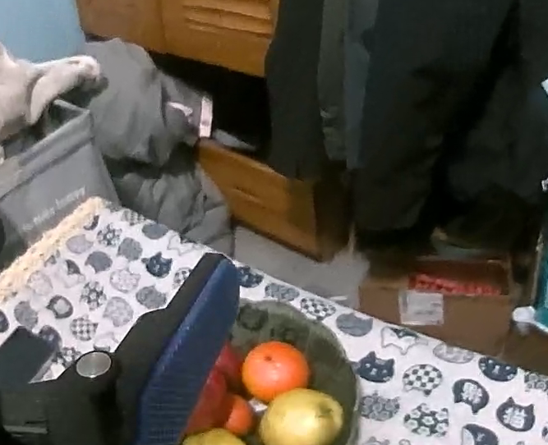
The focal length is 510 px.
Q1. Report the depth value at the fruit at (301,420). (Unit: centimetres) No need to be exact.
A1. 42 centimetres.

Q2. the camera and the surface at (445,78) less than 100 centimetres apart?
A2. Yes.

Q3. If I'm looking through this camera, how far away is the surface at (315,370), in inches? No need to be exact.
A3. 21 inches.

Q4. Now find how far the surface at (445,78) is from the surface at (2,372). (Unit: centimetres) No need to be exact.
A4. 66 centimetres.

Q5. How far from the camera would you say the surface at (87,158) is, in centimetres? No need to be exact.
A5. 76 centimetres.

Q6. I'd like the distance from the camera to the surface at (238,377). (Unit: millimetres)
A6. 500 millimetres.

